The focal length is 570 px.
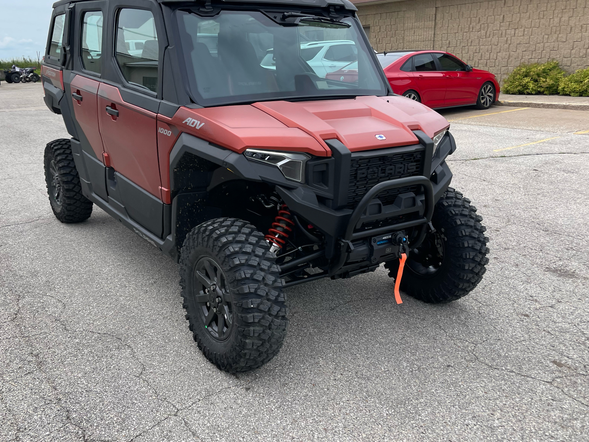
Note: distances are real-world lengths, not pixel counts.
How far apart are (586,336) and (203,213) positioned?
2550mm

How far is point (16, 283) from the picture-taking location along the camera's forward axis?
14.3 ft

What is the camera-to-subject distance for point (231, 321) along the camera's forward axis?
309 cm

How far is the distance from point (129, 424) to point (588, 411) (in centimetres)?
229

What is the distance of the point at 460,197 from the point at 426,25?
19.6 meters

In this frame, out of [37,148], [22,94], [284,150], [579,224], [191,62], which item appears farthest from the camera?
[22,94]

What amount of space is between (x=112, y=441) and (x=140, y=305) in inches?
57.4

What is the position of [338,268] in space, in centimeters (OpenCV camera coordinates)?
(24, 26, 314)

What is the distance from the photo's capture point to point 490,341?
3.62 meters

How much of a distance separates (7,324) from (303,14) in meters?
2.86

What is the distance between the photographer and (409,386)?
313cm

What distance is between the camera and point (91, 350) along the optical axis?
3424 millimetres

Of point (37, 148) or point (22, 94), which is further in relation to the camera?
point (22, 94)

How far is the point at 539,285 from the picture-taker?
4.42 metres

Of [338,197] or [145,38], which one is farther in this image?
[145,38]

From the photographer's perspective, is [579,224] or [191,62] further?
[579,224]

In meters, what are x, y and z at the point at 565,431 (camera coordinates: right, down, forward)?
(1.30, 1.01, 2.79)

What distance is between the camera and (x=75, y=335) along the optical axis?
359cm

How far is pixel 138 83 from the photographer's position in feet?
12.6

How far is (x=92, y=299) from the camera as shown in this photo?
13.5 ft

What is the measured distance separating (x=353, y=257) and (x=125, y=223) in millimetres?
2001

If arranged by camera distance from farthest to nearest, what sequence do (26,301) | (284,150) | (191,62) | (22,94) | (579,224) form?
(22,94)
(579,224)
(26,301)
(191,62)
(284,150)

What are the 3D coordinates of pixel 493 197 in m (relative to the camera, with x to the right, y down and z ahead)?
(2.34, -0.28, 6.81)
